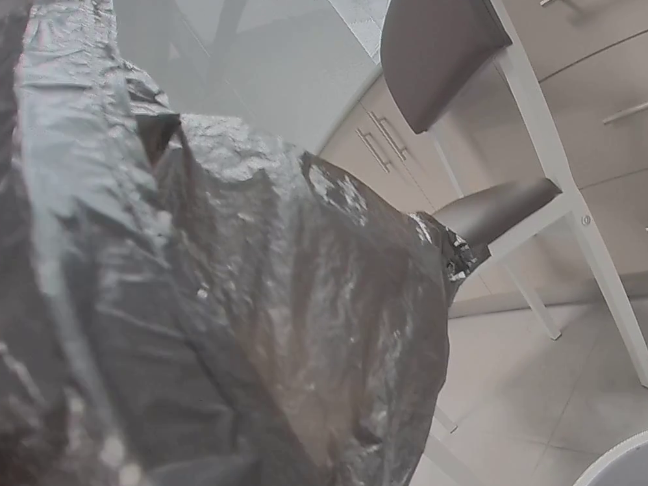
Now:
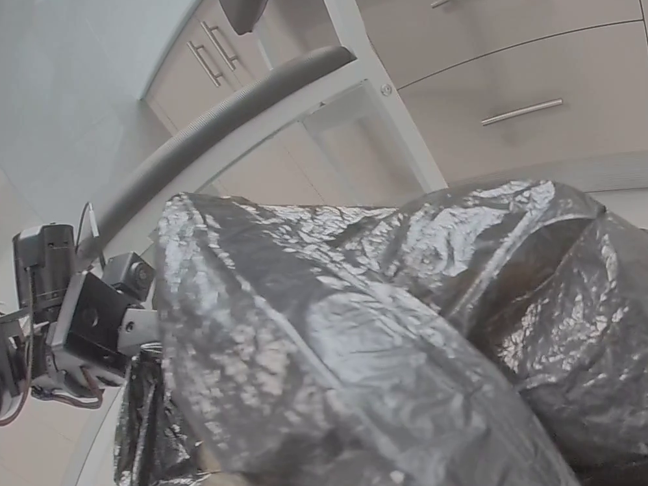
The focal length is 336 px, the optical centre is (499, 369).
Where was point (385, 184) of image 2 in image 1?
[547, 275]
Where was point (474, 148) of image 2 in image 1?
[635, 249]
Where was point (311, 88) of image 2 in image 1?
[527, 223]
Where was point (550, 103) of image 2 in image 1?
out of view
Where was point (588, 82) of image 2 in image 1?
out of view
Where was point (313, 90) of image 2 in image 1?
[529, 225]
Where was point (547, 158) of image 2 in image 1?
out of view
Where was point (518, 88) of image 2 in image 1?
out of view
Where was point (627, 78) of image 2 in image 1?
out of view
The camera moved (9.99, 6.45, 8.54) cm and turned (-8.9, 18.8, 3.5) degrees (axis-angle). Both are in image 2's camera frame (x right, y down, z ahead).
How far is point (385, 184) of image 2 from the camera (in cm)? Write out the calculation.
Same point in image 1: (547, 275)
Lens distortion: too large to triangulate
Depth by eye ≈ 72.5 cm
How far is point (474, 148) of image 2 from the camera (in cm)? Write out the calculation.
Same point in image 1: (635, 249)
Lens distortion: too large to triangulate
Depth by eye ≈ 59.8 cm
